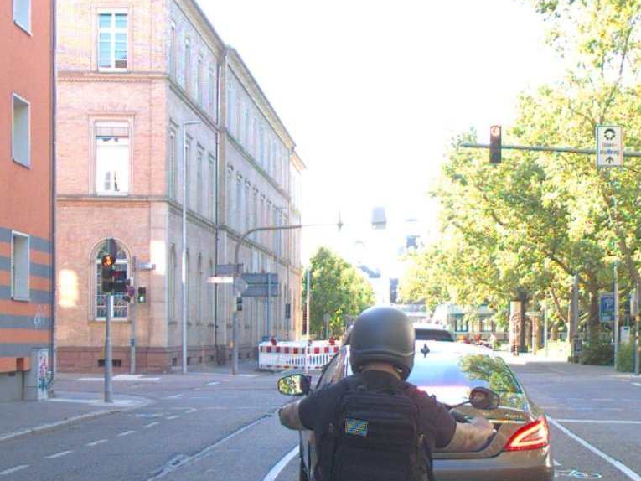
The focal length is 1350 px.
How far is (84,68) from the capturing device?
1951 inches

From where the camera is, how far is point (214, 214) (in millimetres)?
60684

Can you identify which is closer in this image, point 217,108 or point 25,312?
point 25,312

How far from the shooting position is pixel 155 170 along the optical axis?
1933 inches

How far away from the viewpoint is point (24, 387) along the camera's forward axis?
30.1 metres

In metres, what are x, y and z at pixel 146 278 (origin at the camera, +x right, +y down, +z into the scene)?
(-6.16, 1.33, 48.97)

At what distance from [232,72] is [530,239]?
18161 millimetres

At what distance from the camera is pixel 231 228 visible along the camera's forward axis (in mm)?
64112

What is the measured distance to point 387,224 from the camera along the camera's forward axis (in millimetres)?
52086

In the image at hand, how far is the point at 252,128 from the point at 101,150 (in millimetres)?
23216

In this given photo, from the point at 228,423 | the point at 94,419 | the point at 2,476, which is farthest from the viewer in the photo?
the point at 94,419

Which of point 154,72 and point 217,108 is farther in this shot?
point 217,108

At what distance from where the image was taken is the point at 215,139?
201 feet

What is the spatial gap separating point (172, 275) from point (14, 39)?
22688 mm

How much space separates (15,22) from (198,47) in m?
27.3

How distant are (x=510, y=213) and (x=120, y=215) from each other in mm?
27265

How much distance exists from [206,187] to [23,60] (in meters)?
28.3

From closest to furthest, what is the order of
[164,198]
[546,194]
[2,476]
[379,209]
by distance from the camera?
[2,476] → [164,198] → [379,209] → [546,194]

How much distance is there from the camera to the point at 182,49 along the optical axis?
5234 centimetres

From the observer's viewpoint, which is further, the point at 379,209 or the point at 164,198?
the point at 379,209

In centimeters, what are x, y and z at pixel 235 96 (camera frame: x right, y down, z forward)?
(-399, -651, 6574)

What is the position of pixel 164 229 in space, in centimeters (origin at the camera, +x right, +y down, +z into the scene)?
(-551, -34, 4893)

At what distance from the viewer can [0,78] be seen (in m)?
28.1
